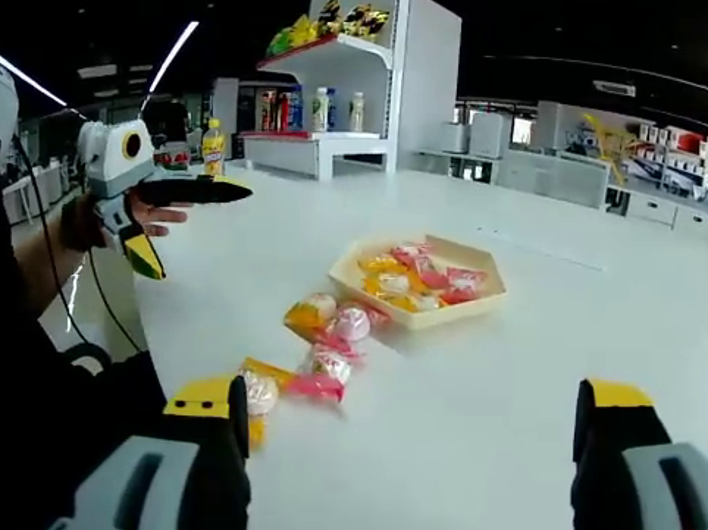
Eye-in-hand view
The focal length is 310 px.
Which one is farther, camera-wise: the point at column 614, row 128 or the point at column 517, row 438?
Farther: the point at column 614, row 128
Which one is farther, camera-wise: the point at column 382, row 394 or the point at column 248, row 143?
Farther: the point at column 248, row 143
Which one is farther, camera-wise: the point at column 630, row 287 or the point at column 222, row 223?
Farther: the point at column 222, row 223
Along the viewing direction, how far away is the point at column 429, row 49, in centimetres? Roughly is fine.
About 262 cm from the camera.
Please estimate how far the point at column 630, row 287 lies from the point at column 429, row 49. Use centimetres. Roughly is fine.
~328 cm
